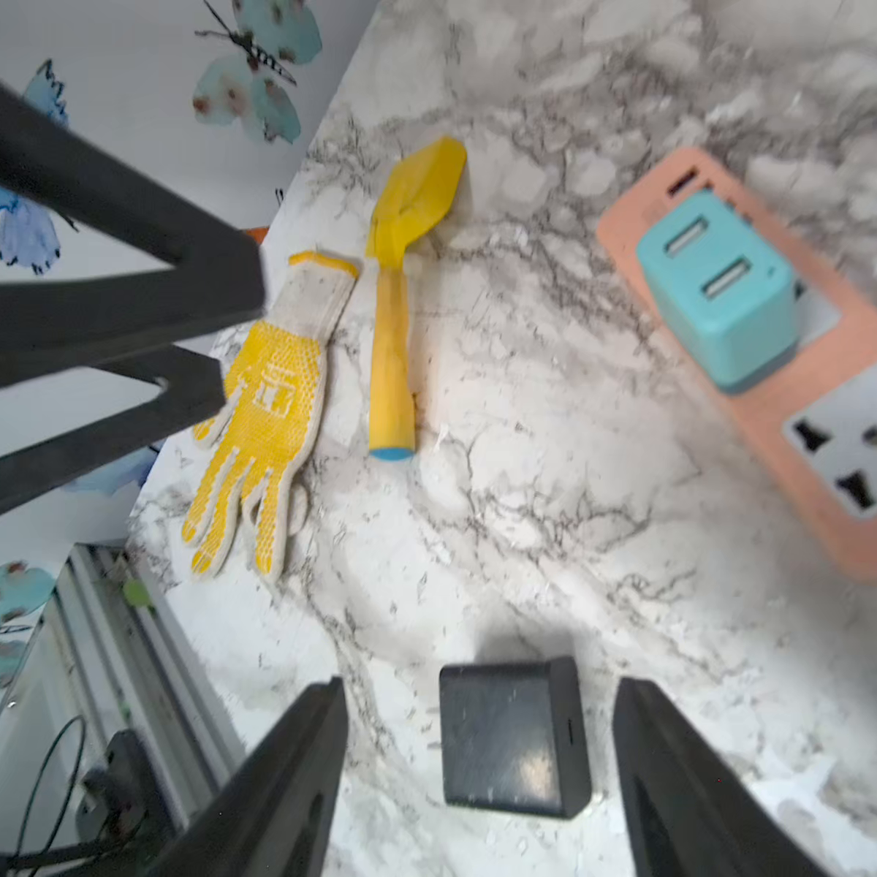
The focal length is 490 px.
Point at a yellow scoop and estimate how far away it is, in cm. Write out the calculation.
Pixel: (416, 199)
Edge pixels: (372, 454), (426, 147)
Apparent size = sqrt((426 - 372)^2 + (454 - 147)^2) = 312 px
Physical size ≈ 18.7 cm
Depth = focal length * physical size / apparent size = 490 * 18.7 / 312 = 29.4 cm
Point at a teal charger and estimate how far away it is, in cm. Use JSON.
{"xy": [718, 278], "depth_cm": 13.4}
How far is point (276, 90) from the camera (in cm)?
46.5
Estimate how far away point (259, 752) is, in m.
0.075
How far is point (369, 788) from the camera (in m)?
0.239
